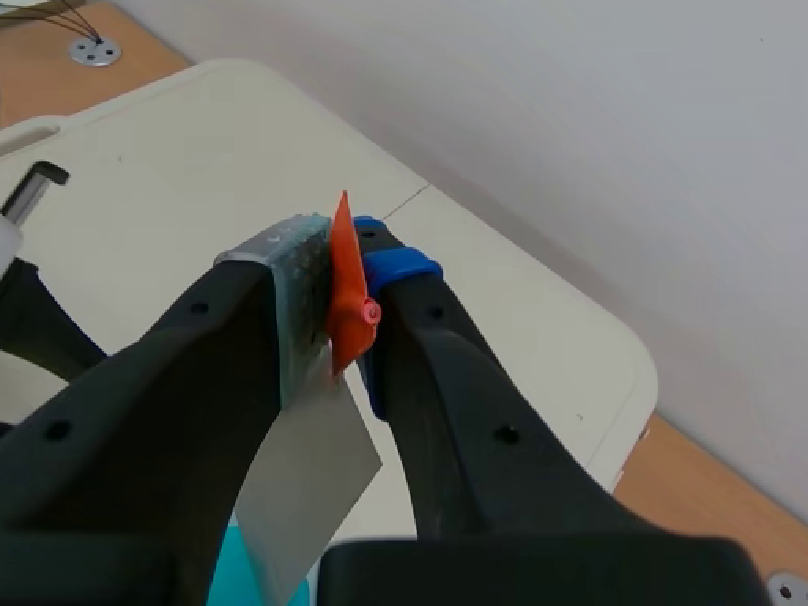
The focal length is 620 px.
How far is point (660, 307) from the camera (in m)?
0.672
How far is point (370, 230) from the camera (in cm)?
12.4
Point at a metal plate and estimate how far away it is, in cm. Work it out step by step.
Position in the image: (87, 54)
Edge pixels: (70, 51), (120, 51)
Size in the image = 120 - 70 = 50 px
Real size ~ 7.3 cm
Depth = focal length * real size / size in the image = 620 * 7.3 / 50 = 90.5 cm
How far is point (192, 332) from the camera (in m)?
0.083
